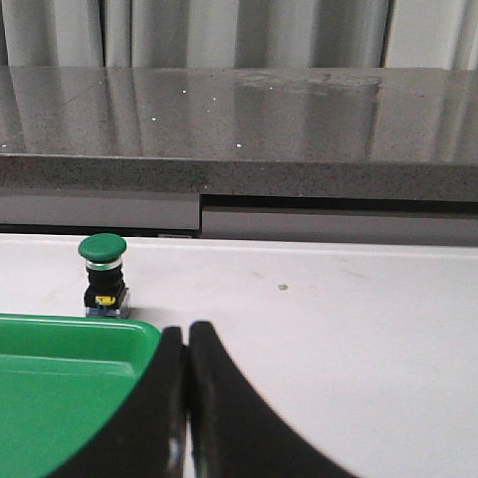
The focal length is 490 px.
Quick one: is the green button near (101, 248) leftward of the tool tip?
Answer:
yes
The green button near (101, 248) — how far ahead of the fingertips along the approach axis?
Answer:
The green button near (101, 248): 256 mm.
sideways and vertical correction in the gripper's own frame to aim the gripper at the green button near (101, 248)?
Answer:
Go 70 mm to the left and 80 mm down.
